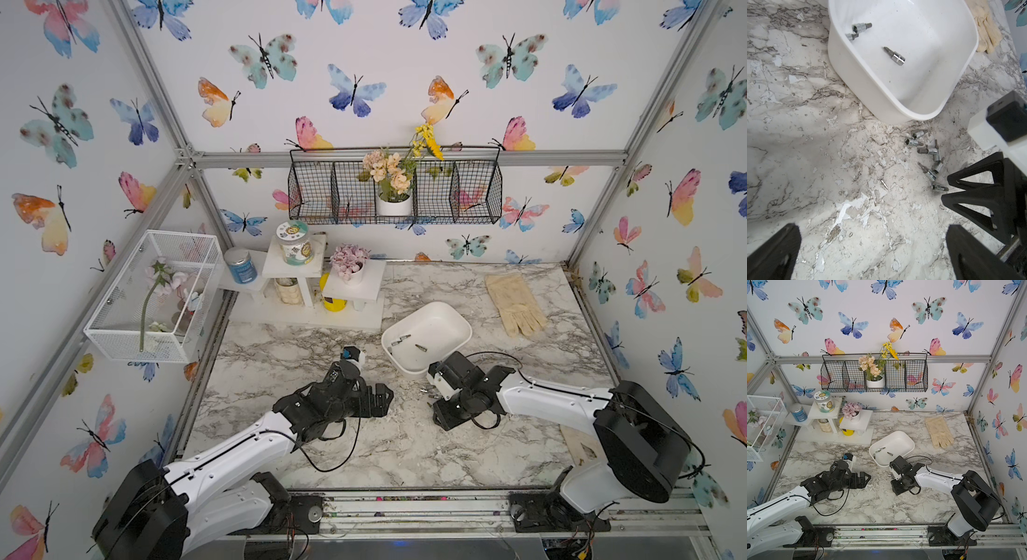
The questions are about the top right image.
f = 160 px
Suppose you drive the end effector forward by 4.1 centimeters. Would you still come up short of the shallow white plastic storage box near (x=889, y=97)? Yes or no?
Yes
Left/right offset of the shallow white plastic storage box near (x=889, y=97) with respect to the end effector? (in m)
0.017 meters right, more or less.
